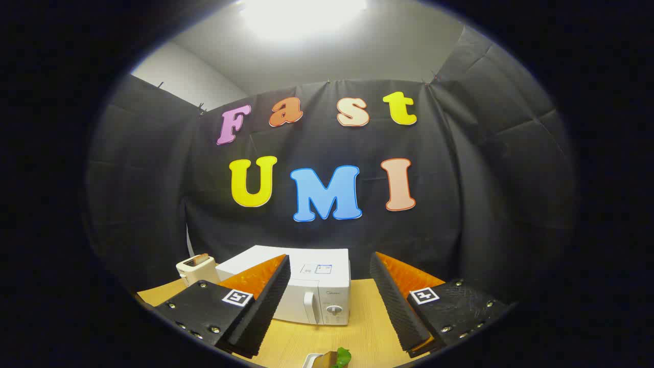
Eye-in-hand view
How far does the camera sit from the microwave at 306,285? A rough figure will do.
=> 14 in.
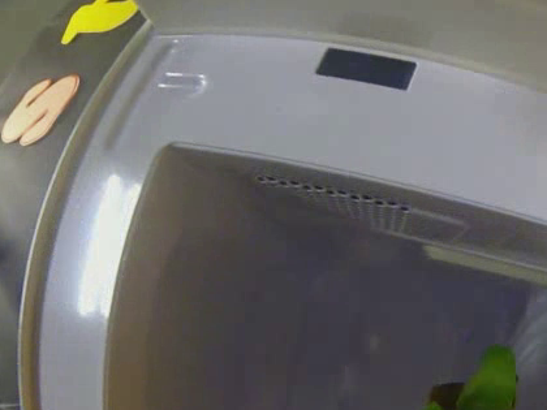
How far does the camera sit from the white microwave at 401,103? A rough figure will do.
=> 4 in.
